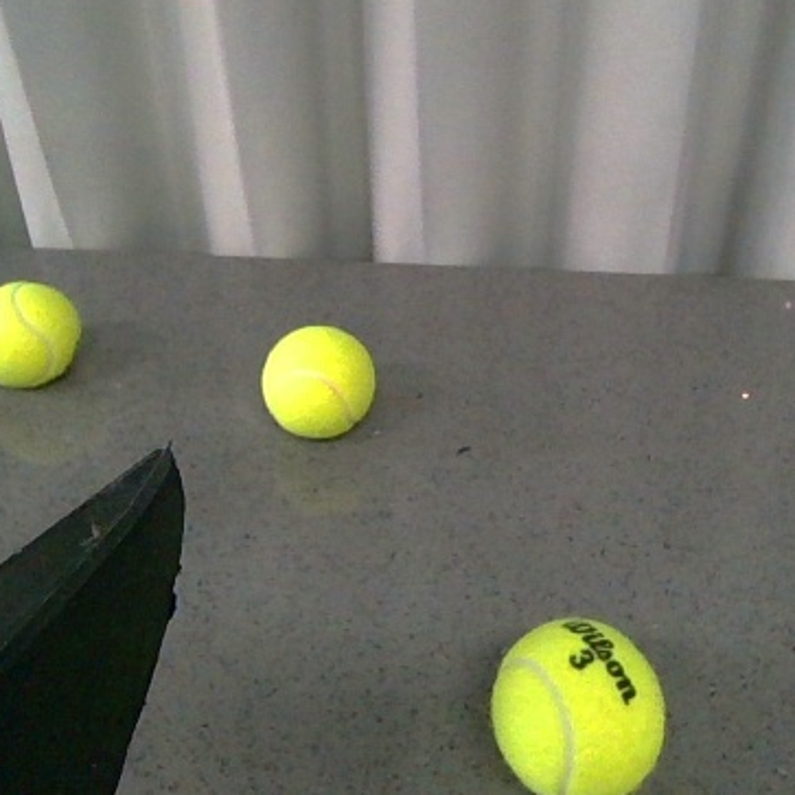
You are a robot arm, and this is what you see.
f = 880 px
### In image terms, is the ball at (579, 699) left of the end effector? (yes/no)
No.

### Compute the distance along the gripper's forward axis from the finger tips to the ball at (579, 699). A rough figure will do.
0.12 m from the fingertips.

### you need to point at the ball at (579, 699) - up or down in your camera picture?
I'd say down.

